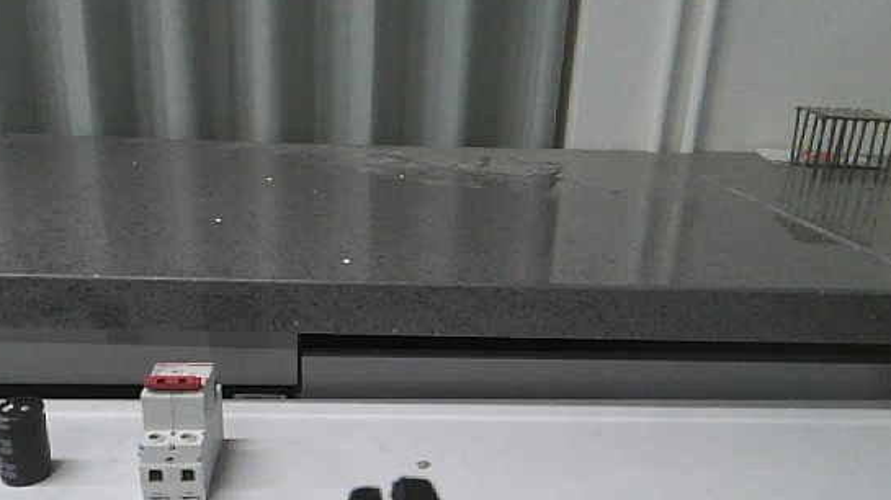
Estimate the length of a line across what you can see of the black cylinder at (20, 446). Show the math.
Actual size ≈ 5.2 cm
Opposite edges: (14, 397), (26, 484)
Apparent size = sqrt((26 - 14)^2 + (484 - 397)^2) = 88 px
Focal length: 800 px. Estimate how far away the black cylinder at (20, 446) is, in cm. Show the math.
Depth = focal length * actual size / apparent size = 800 * 5.2 / 88 = 47.3 cm
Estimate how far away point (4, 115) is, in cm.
107.3
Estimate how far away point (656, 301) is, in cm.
55.6
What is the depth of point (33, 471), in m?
0.481
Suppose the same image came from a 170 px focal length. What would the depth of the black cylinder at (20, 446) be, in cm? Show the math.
Depth = focal length * actual size / apparent size = 170 * 5.2 / 88 = 10.0 cm
